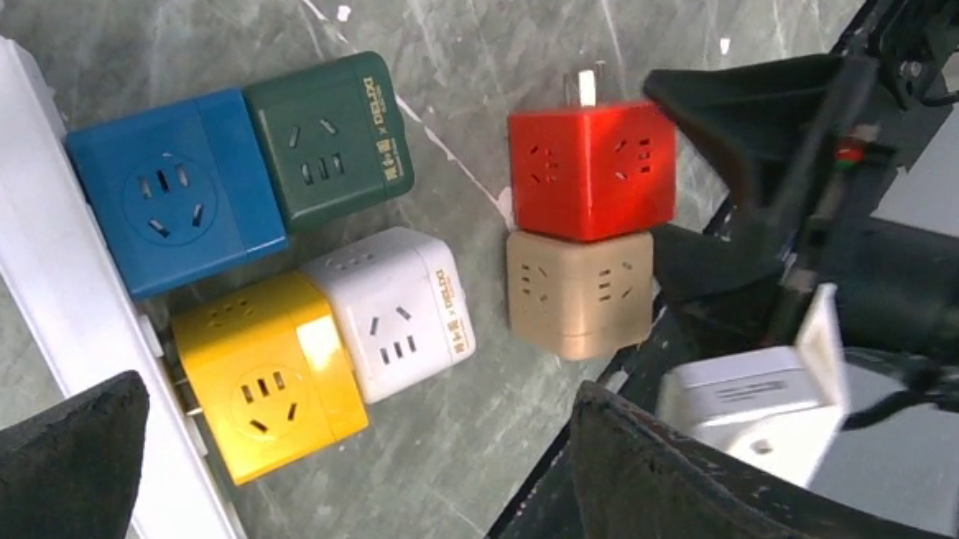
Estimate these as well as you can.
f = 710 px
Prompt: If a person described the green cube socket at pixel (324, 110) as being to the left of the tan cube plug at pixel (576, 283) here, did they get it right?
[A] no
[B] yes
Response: [B] yes

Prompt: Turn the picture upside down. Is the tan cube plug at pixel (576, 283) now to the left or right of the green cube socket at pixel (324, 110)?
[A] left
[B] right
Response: [A] left

